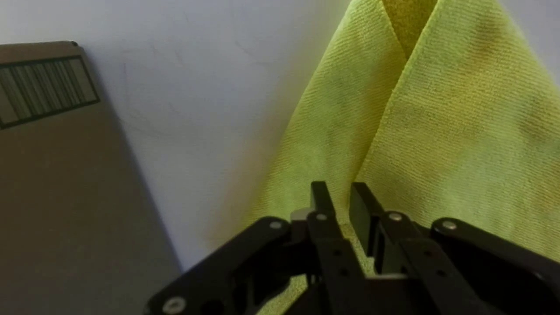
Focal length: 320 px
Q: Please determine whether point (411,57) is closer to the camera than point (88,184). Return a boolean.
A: true
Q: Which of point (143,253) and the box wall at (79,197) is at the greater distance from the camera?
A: point (143,253)
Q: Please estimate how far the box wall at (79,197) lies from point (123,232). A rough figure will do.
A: 52 millimetres
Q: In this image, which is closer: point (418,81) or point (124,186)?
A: point (418,81)
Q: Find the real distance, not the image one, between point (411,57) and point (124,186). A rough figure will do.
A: 252 millimetres
